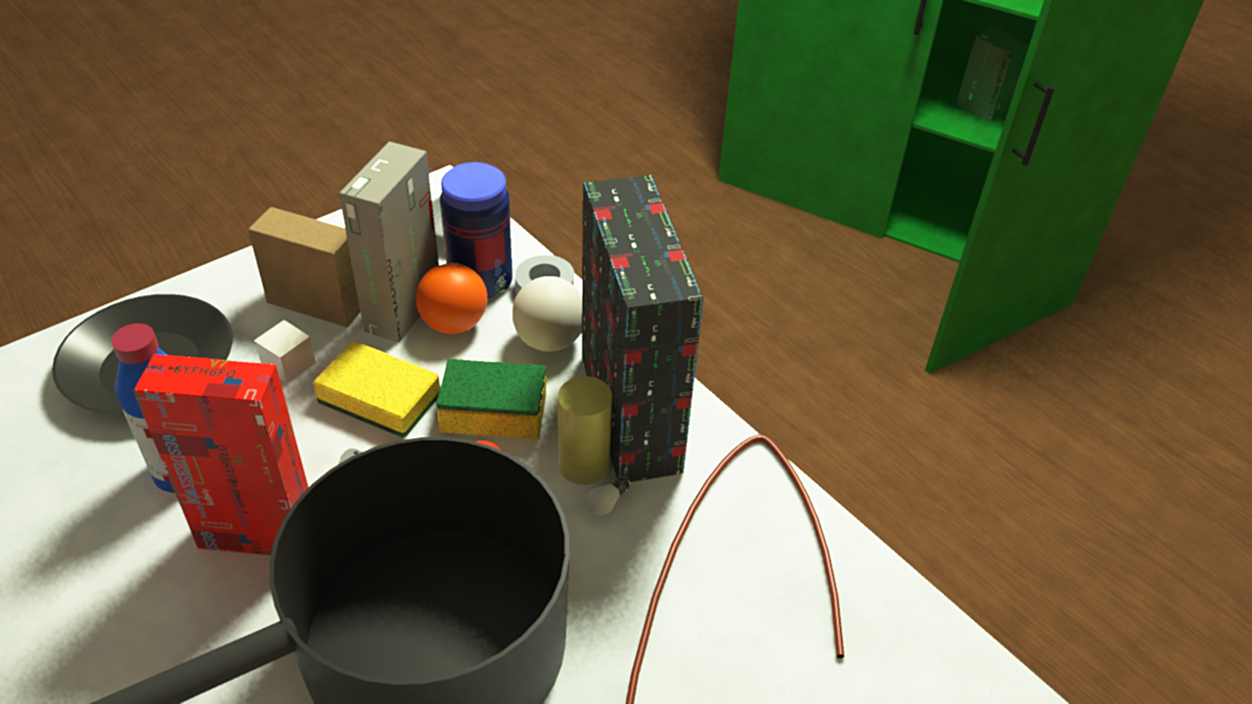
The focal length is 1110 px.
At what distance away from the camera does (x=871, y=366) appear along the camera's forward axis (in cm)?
226.1

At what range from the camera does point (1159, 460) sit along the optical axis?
6.916 feet

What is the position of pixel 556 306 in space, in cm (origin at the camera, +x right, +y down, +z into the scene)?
(-6.3, -4.1, 100.0)

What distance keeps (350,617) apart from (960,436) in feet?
5.101

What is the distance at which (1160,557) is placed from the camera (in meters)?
1.947

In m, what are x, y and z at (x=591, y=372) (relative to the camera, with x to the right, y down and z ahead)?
(-0.031, 0.018, 0.996)

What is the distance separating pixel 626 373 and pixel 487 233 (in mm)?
265

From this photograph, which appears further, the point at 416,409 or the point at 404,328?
the point at 404,328

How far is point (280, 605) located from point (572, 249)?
5.965ft

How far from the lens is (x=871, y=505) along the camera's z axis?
6.587ft

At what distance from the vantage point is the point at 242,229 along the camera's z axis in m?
2.503

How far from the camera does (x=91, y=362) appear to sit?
39.61 inches

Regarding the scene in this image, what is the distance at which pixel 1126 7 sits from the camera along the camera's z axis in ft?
5.887

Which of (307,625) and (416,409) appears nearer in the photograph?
(307,625)

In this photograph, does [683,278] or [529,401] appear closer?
[683,278]

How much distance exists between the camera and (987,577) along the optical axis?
1.905 meters

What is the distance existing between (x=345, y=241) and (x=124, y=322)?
0.229 meters
